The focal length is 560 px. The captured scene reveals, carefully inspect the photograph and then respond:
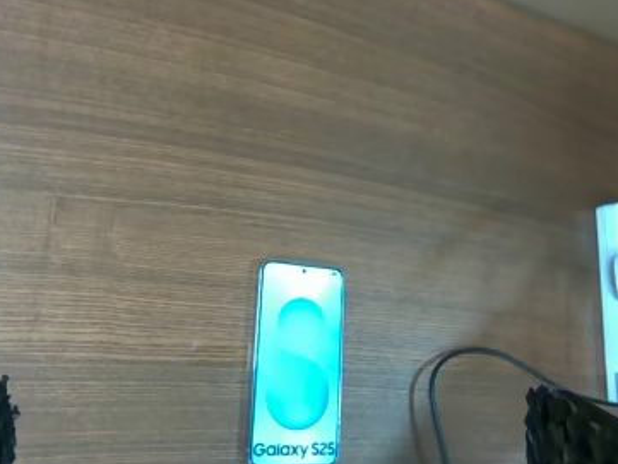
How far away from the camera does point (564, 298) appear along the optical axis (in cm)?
56.0

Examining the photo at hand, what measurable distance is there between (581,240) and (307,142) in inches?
12.68

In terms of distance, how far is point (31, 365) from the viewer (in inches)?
13.26

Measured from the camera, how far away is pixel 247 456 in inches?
15.28

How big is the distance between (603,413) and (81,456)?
33.7cm

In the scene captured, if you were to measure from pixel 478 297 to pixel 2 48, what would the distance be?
430 millimetres

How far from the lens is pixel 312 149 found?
45.7 cm

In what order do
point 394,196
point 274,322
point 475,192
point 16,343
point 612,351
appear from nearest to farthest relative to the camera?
point 16,343
point 274,322
point 394,196
point 475,192
point 612,351

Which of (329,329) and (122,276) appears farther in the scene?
(329,329)

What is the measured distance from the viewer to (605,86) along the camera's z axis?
654 mm

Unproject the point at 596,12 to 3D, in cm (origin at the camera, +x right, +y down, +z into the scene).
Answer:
(32.0, -24.5, 62.5)

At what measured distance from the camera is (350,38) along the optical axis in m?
0.496

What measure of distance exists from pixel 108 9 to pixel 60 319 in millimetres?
227

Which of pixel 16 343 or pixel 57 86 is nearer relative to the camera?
pixel 16 343

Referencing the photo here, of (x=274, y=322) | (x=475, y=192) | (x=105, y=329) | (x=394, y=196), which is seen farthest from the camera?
(x=475, y=192)

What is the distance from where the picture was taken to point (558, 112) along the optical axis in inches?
23.92

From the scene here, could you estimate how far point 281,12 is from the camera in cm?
46.7

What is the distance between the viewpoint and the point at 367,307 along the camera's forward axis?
45.4 cm

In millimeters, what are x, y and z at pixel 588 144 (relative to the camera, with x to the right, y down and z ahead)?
(306, -96, 620)

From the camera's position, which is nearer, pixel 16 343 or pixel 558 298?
pixel 16 343

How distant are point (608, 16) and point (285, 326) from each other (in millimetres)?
522

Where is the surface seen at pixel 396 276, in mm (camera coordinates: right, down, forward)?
(73, 37, 473)

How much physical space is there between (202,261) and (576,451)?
332mm
